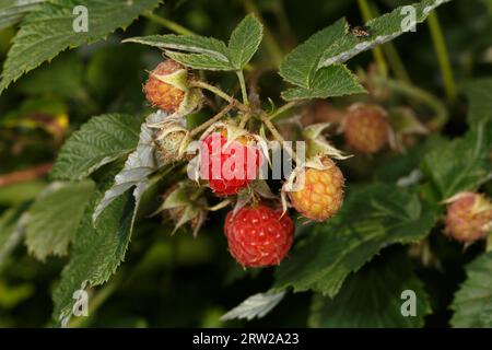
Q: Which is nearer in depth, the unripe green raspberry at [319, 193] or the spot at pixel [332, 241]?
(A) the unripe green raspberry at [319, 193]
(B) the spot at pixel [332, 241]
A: (A) the unripe green raspberry at [319, 193]
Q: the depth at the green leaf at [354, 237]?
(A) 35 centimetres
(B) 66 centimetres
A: (A) 35 centimetres
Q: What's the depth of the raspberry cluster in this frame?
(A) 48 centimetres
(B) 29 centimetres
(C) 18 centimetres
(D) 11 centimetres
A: (B) 29 centimetres
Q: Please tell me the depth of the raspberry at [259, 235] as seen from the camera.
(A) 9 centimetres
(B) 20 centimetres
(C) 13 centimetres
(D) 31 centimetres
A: (D) 31 centimetres
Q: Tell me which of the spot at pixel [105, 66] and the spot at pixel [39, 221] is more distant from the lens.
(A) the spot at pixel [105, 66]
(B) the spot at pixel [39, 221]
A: (A) the spot at pixel [105, 66]
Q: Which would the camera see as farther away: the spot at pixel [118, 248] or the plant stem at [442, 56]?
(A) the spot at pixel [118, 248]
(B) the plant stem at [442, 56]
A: (B) the plant stem at [442, 56]
